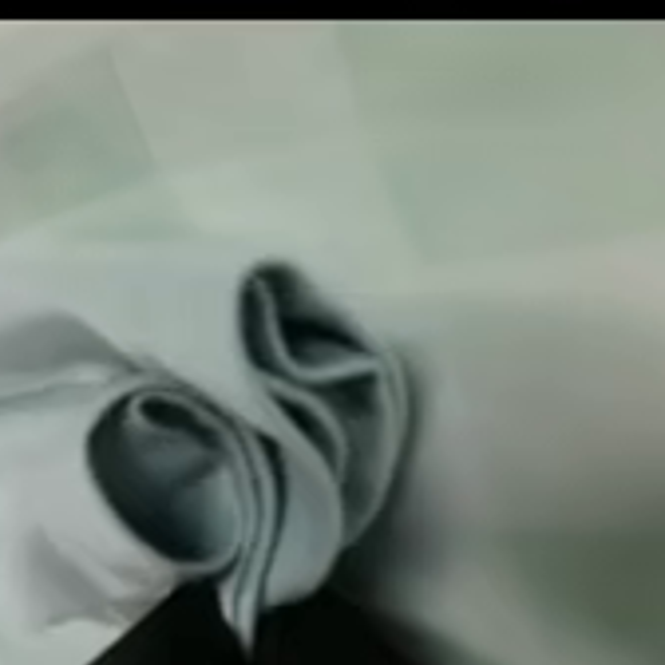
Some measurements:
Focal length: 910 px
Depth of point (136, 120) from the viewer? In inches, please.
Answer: Roughly 6.6 in.
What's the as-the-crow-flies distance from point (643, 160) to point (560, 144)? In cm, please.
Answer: Just about 1.1 cm.
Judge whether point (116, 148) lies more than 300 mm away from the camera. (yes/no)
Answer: no
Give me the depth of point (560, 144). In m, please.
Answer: 0.123 m.
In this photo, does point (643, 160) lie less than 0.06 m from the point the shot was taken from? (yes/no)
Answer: no
